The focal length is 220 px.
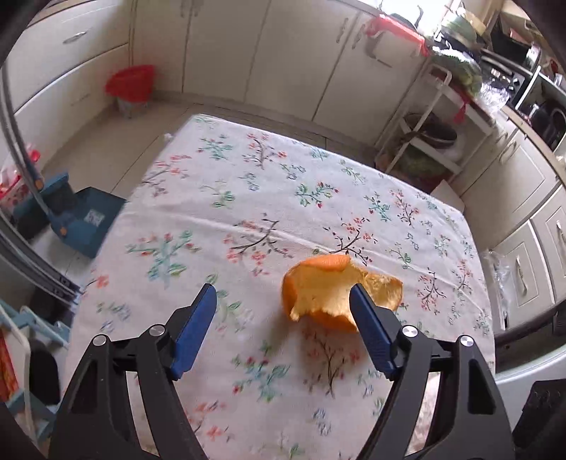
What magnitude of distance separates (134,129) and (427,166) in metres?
1.445

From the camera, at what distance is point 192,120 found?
24.4 cm

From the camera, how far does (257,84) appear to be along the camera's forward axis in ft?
2.944

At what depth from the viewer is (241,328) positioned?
14.0cm

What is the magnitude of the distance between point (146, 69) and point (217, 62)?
0.398 metres

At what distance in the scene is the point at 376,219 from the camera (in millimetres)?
238

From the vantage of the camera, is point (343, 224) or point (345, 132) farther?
point (345, 132)

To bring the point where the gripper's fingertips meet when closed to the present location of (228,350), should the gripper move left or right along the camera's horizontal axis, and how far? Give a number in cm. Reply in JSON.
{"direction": "left", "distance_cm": 3.6}

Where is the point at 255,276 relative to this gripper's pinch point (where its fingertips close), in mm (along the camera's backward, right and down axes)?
(-33, -20, 0)

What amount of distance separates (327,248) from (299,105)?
39.75 inches

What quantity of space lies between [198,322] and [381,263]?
18.4 centimetres

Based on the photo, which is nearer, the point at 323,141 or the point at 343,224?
the point at 343,224

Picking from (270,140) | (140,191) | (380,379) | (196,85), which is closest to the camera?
(380,379)

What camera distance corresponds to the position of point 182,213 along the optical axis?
173 millimetres

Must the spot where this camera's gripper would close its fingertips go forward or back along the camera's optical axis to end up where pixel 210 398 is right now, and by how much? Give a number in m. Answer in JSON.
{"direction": "back", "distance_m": 0.024}

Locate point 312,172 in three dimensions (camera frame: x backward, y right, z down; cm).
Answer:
(-24.8, 3.6, -6.8)

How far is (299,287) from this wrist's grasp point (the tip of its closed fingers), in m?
0.014

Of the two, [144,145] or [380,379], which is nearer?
[380,379]

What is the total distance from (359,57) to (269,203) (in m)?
0.961

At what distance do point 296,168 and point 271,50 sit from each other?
0.902 metres

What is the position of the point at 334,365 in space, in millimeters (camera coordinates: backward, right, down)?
(-141, 41, 104)

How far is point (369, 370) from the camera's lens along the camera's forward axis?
0.143 m

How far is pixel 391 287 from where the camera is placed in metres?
0.162

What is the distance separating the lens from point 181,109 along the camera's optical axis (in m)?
0.971

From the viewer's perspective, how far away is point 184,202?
179 millimetres

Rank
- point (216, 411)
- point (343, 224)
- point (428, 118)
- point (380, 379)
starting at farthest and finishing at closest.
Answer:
point (428, 118) > point (343, 224) > point (380, 379) > point (216, 411)

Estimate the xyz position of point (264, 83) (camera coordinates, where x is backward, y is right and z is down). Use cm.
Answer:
(-89.0, -8.4, -72.0)
